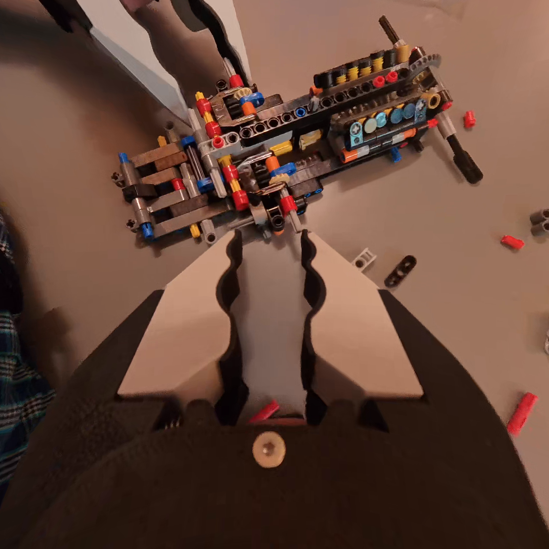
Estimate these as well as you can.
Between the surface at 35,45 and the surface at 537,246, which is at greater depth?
the surface at 35,45
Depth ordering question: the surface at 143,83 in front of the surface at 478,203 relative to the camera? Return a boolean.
true
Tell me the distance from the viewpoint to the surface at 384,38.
19.3 centimeters
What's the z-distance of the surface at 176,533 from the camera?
4.2 centimeters
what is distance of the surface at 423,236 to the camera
16.8 centimeters
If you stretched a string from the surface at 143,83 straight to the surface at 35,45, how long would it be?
13.8 centimeters
